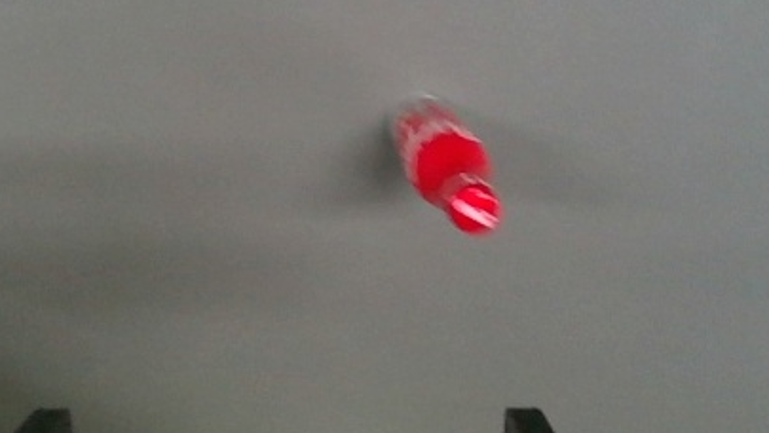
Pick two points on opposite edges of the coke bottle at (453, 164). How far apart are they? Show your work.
Physical size ≈ 5.1 cm
Edges: (421, 197), (479, 139)
Apparent size = √((479 - 421)² + (197 - 139)²) = 82 px
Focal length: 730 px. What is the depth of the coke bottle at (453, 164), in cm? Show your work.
Depth = focal length × physical size / apparent size = 730 × 5.1 / 82 = 45.4 cm
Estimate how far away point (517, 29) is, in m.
0.549
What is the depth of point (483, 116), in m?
0.569
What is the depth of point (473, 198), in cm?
39.5
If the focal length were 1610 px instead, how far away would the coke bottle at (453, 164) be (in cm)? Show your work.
Depth = focal length × physical size / apparent size = 1610 × 5.1 / 82 = 100.1 cm
